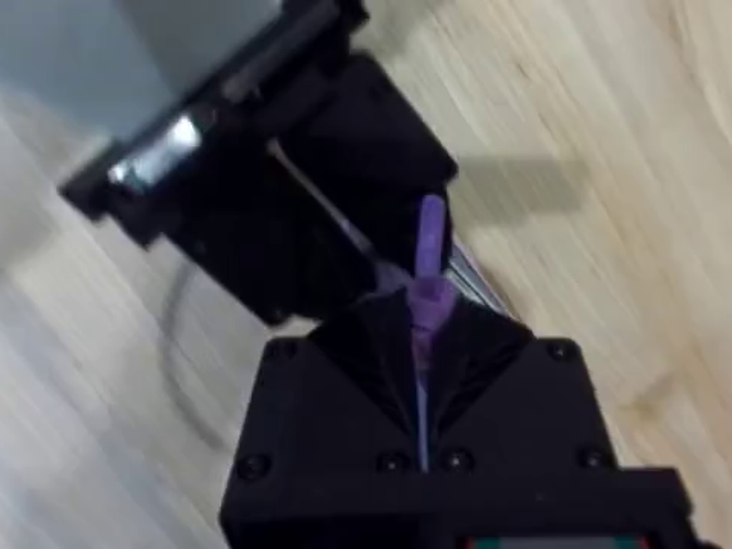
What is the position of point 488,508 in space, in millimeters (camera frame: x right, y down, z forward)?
(24, 45, 107)

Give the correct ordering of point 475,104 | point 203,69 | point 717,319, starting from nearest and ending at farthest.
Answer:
point 203,69 → point 475,104 → point 717,319

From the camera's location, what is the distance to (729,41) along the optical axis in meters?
0.290

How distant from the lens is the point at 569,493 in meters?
0.107

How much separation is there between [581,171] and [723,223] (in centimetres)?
9.2

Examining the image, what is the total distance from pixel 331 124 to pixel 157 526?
263 mm

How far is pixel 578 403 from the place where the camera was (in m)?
0.142

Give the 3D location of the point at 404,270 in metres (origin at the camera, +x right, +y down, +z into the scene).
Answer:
(0.015, -0.001, 0.206)

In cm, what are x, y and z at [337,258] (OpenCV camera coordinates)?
(-1.0, -0.6, 19.7)

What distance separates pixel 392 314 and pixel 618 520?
3.68 inches

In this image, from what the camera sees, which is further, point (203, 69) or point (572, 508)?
point (203, 69)

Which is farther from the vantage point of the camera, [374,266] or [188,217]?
[374,266]

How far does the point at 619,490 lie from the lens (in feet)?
0.346

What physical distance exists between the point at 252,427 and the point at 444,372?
0.183 ft

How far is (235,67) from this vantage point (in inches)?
5.79

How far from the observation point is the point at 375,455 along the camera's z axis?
131mm

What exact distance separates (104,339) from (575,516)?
273 mm

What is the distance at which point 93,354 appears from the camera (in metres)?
0.311

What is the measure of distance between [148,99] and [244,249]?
5.7 centimetres

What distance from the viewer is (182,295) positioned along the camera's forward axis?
30.7 cm

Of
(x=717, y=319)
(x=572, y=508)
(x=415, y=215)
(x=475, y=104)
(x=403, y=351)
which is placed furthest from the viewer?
(x=717, y=319)

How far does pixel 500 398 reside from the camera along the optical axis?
146mm

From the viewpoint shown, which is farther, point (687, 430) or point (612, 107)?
point (687, 430)
